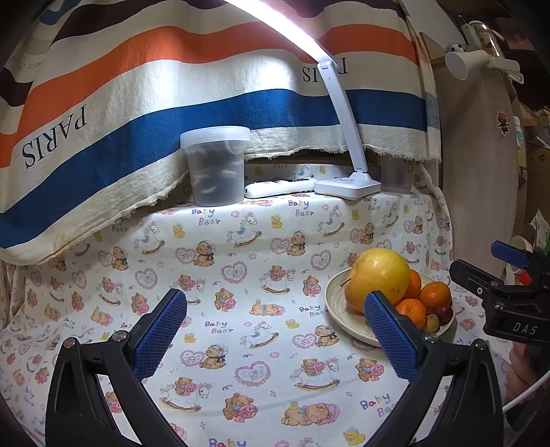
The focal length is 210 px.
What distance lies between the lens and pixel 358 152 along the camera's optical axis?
0.35 meters

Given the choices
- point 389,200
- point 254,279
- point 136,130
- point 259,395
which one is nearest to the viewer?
point 259,395

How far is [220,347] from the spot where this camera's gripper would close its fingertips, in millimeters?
146

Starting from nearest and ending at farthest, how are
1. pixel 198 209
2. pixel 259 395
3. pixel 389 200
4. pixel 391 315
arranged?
pixel 391 315
pixel 259 395
pixel 198 209
pixel 389 200

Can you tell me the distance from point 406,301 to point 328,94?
38.4 cm

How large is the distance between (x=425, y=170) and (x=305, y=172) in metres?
0.28

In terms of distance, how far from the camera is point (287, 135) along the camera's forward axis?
0.31m

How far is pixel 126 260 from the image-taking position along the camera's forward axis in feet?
0.81

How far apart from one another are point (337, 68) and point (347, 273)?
13.17 inches

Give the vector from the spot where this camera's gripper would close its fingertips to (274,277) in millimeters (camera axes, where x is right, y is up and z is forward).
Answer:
(1, -36, 175)

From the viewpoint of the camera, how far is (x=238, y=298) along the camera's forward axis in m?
0.29

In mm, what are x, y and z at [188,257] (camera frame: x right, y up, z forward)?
(-116, -38, 270)

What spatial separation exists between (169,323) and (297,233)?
23.6cm

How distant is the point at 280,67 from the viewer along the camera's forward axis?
0.870ft

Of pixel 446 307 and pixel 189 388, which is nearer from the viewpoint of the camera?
pixel 189 388

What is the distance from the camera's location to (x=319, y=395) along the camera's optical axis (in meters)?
0.15

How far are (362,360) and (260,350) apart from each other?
0.11 metres

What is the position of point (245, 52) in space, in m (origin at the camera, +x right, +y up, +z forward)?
(-0.046, 0.287, 0.250)

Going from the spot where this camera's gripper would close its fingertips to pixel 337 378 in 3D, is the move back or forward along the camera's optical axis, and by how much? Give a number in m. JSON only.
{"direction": "forward", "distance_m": 0.033}

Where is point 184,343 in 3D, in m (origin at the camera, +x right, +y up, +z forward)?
(-0.109, -0.139, 0.213)

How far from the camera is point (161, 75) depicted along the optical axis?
0.635 ft

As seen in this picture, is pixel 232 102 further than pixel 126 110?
Yes

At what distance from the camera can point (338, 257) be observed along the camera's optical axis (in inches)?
12.98

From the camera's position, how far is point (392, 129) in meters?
0.29

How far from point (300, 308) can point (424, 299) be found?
0.18 meters

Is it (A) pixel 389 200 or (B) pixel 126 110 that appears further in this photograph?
(A) pixel 389 200

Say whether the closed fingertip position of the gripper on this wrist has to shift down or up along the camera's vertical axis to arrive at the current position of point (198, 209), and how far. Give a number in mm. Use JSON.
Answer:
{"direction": "up", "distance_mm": 61}
